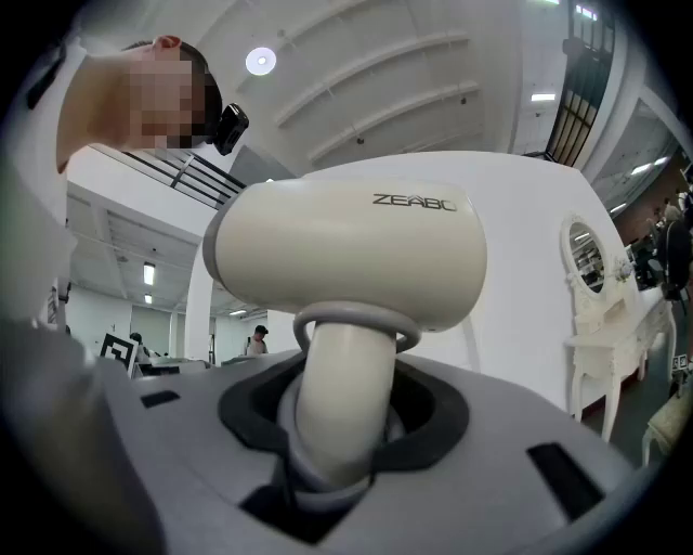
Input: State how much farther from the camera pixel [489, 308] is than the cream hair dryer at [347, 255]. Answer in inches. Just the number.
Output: 31.8
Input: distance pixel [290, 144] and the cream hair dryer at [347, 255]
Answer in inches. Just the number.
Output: 206.3
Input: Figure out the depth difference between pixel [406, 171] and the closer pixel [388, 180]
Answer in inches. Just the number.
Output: 56.8
